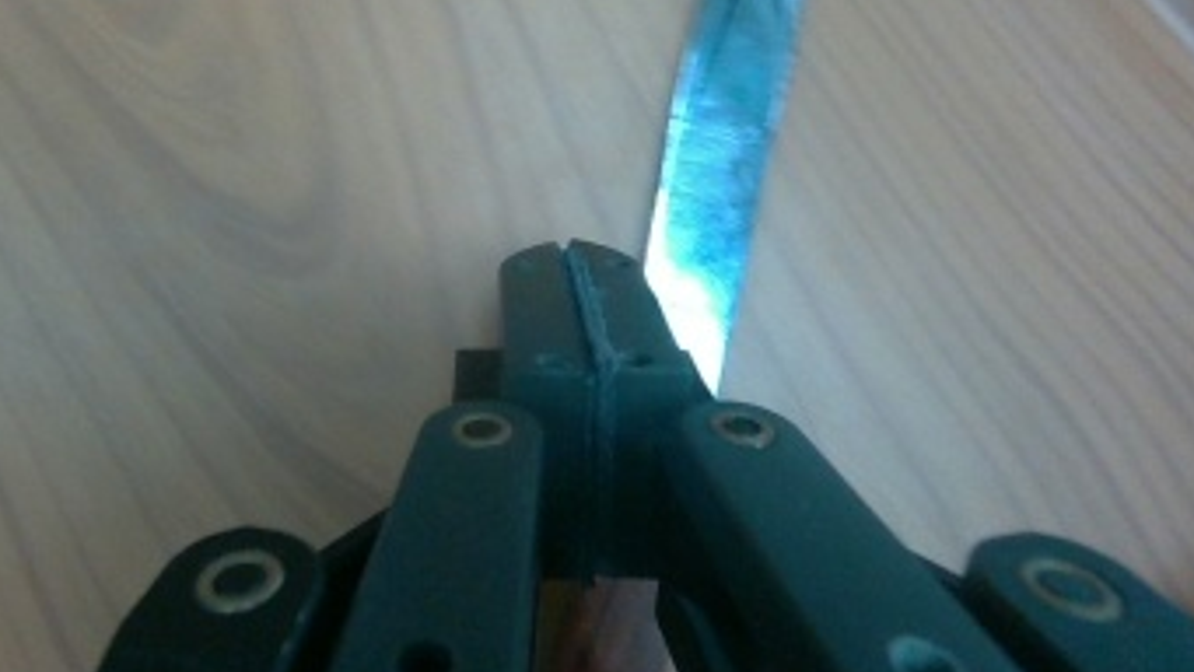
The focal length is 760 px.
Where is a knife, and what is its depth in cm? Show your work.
Pixel: (744, 33)
Edge pixels: (672, 98), (775, 121)
Apparent span = √((775 − 672)² + (121 − 98)²) = 106 px
Actual span ≈ 1.6 cm
Depth = focal length × actual span / apparent span = 760 × 1.6 / 106 = 11.5 cm
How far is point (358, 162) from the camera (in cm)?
11.9
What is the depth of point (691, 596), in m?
0.069
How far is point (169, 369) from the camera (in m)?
0.115
